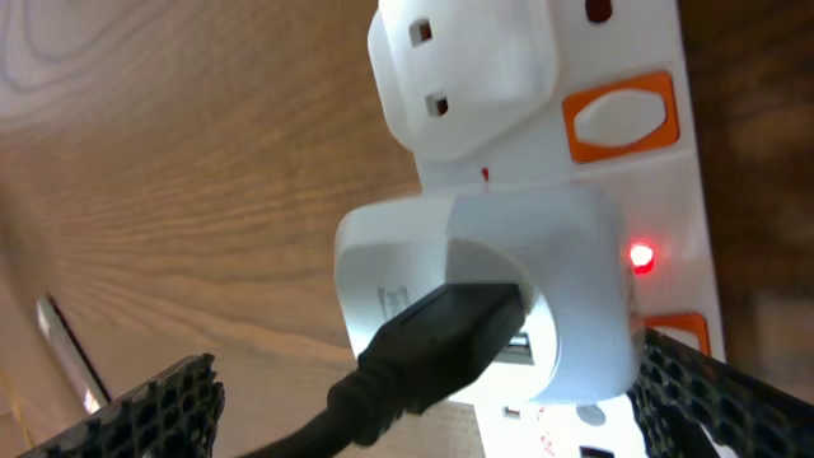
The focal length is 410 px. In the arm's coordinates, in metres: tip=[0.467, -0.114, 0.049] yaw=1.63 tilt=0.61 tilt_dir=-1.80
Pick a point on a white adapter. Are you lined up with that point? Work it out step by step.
White adapter: at (532, 237)
Spot straight below the gripper: (497, 292)
Offset right in the image ≈ 0.025 m
Offset up in the image ≈ 0.038 m
Image right, in the arm's axes = (cos(yaw), sin(yaw)) = (cos(1.63), sin(1.63)) = (-0.059, 0.998)
Image up, in the arm's axes = (-sin(yaw), cos(yaw)) = (-0.998, -0.059)
Move = offset right × image right + offset up × image up = 0.025 × (-0.059, 0.998) + 0.038 × (-0.998, -0.059) = (-0.039, 0.023) m
New position = tip + move = (0.467, -0.114) + (-0.039, 0.023) = (0.428, -0.091) m
Length of the move = √((-0.039)² + 0.023²) = 0.045 m
Lined up (within 0.02 m)? 0.045 ≥ 0.02, so no
